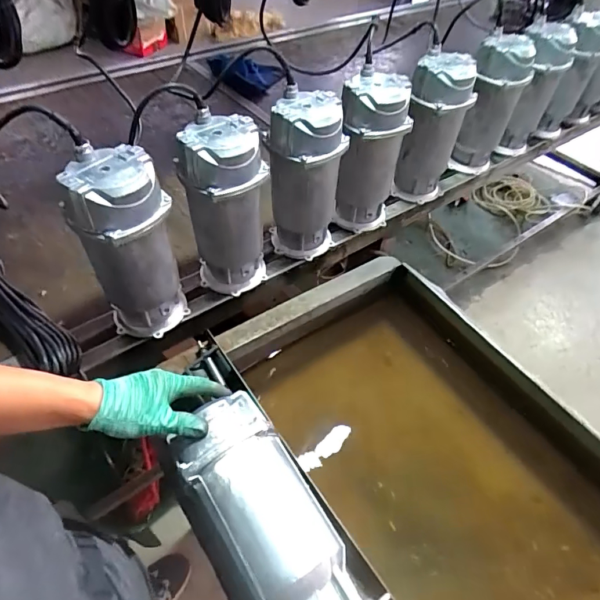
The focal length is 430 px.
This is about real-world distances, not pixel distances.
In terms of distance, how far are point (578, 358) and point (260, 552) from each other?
1.779 meters

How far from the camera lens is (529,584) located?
0.704m

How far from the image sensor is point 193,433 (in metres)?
0.516

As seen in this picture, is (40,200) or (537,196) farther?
(537,196)

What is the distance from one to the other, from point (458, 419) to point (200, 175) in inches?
26.25

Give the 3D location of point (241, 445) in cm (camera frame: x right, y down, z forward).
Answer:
(-6.9, 17.3, 51.6)

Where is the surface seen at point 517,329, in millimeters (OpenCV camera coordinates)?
(942, 127, 1885)

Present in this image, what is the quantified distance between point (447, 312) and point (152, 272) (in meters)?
0.558

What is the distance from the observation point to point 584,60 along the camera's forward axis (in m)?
1.066

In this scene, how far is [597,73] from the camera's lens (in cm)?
119.3

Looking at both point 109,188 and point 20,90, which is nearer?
point 109,188

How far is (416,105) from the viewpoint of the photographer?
869 millimetres

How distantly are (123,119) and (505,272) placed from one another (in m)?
1.708

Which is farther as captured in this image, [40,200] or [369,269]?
[40,200]

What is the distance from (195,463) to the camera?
505 millimetres

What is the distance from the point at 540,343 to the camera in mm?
1813

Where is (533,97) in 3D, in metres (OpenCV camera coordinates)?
(0.579, -0.502, 1.078)

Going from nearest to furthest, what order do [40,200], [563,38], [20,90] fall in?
[563,38] < [40,200] < [20,90]

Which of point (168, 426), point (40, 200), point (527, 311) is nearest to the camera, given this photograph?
point (168, 426)

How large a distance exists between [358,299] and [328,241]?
0.465 feet

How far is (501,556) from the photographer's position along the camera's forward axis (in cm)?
72.9

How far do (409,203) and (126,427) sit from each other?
804 mm

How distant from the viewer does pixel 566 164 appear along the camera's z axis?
2.434 m
